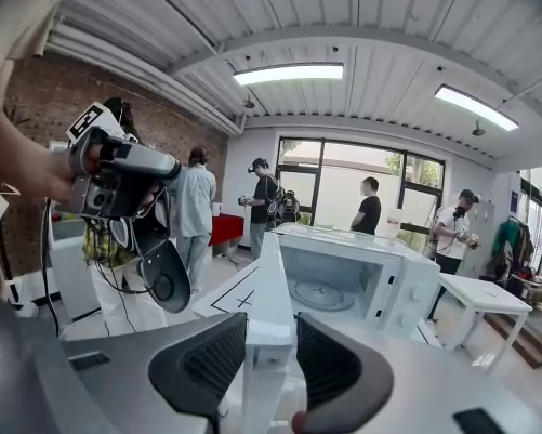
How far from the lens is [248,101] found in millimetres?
2236

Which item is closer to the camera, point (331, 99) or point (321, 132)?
point (331, 99)

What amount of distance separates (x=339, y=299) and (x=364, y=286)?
3.85 inches

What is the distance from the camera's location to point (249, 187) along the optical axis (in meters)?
3.808

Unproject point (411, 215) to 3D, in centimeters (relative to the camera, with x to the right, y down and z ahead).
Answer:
(307.4, -8.8, 291.9)

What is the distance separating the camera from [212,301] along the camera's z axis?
19.36 inches

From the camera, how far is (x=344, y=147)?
10.869 feet

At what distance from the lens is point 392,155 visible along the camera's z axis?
9.695 ft

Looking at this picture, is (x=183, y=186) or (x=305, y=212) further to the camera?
(x=305, y=212)

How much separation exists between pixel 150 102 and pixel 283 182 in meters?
2.968

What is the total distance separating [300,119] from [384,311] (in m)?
3.614

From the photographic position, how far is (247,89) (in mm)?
2461

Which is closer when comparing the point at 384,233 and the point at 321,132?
the point at 384,233

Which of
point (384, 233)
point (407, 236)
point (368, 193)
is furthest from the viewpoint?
point (407, 236)

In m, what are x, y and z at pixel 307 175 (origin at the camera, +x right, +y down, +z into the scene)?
(0.819, -0.930, 3.587)

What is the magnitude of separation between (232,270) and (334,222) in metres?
2.372

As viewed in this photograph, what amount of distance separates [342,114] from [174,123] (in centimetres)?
302.0

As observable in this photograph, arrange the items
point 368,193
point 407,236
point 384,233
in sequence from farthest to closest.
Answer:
point 407,236
point 384,233
point 368,193

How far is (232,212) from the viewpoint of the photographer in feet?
13.019

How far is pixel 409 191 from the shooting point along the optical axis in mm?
2879

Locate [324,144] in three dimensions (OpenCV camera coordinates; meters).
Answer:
(1.159, -1.620, 3.404)

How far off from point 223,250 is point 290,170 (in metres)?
2.320

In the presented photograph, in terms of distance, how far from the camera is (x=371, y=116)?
8.360 feet
